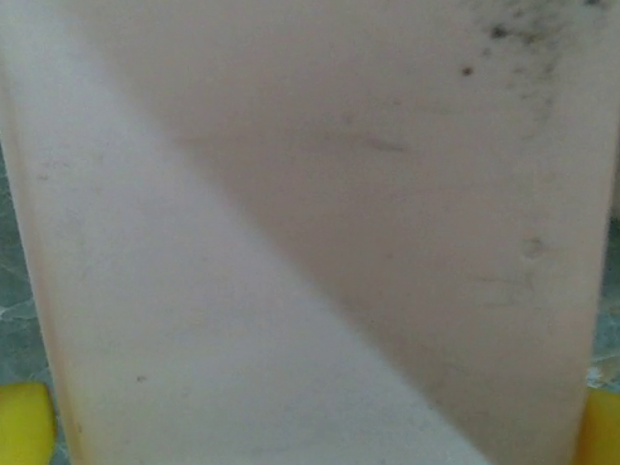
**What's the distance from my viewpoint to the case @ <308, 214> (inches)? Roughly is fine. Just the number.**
3

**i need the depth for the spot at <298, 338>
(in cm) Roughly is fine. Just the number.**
8

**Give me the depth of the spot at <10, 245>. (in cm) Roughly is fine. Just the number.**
11

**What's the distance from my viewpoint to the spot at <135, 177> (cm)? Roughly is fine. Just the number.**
7

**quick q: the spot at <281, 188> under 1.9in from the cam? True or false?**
False

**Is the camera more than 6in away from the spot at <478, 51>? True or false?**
False

